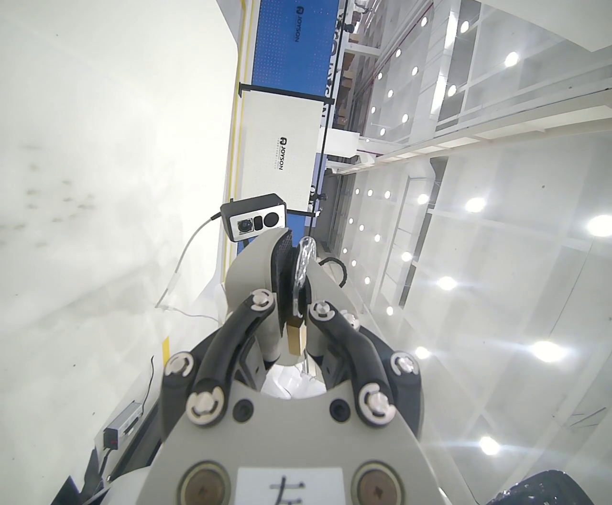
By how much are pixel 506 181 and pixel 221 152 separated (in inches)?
188.39

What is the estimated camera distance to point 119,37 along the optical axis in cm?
18.3

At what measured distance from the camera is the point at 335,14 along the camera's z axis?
2405 mm

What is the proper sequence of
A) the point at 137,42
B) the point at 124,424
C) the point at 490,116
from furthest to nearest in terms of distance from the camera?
1. the point at 490,116
2. the point at 124,424
3. the point at 137,42

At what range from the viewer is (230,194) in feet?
9.821

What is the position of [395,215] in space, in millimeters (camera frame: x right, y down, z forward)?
(2397, -904, 5571)

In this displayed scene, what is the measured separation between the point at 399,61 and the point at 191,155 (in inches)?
270.09

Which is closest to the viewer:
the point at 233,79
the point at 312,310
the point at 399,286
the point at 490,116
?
the point at 312,310

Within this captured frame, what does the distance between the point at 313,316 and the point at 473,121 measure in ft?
17.008

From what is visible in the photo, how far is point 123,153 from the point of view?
0.225 metres

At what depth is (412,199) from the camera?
5.232m

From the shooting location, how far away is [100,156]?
0.644 feet

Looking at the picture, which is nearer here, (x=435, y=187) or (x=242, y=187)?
(x=242, y=187)

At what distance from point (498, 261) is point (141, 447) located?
5010 mm

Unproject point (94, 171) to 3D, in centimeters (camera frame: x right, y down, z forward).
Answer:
(-18.1, -7.2, 19.4)

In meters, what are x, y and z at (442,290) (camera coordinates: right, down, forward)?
(2.832, 0.739, 4.399)

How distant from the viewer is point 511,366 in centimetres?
338.4

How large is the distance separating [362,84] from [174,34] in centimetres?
726.1

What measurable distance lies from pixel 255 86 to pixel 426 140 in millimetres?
3343

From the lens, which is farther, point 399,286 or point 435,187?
point 399,286

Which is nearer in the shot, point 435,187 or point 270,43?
point 270,43

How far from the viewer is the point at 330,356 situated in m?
0.084

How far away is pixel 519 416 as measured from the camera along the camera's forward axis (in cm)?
318.7
